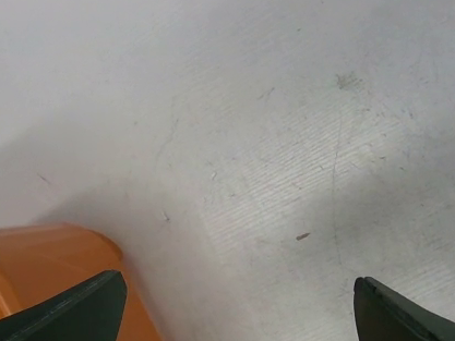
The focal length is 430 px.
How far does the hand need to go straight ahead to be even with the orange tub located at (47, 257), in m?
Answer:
roughly 0.094 m
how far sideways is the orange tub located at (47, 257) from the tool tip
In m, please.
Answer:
left by 0.140 m
